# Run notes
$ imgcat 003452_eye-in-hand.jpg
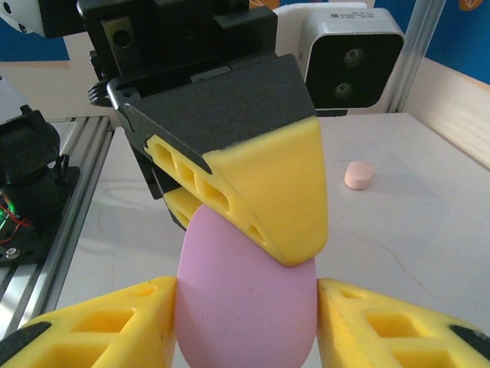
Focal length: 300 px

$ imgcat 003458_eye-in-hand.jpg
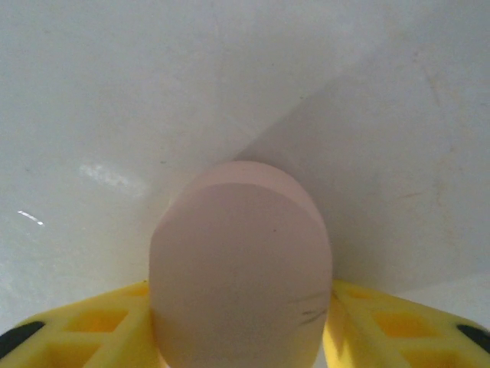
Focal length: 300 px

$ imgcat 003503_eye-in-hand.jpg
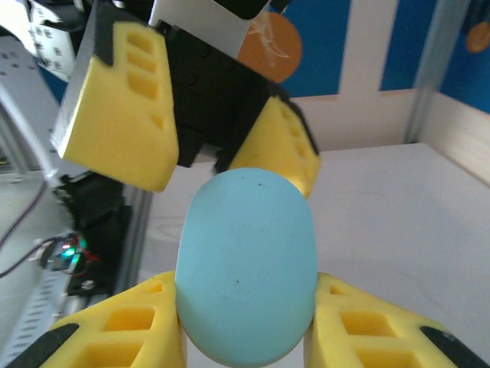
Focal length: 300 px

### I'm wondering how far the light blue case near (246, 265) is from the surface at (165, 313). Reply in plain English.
The vector from the surface at (165, 313) to the light blue case near (246, 265) has a length of 24 millimetres.

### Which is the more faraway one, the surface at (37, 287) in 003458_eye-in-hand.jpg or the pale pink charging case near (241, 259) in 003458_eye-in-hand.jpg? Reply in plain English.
Of the surface at (37, 287) in 003458_eye-in-hand.jpg and the pale pink charging case near (241, 259) in 003458_eye-in-hand.jpg, the one with the larger depth is the surface at (37, 287) in 003458_eye-in-hand.jpg.

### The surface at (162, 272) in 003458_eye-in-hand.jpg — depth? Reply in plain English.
The range from the camera to the surface at (162, 272) in 003458_eye-in-hand.jpg is 67 millimetres.

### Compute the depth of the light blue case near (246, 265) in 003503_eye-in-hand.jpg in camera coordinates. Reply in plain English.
Measured from the camera, the light blue case near (246, 265) in 003503_eye-in-hand.jpg is 81 millimetres away.

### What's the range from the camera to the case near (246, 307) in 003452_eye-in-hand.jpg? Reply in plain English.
The z-distance from the camera to the case near (246, 307) in 003452_eye-in-hand.jpg is 79 millimetres.

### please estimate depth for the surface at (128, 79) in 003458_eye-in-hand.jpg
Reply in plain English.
From where the picture was taken, the surface at (128, 79) in 003458_eye-in-hand.jpg is about 75 millimetres away.

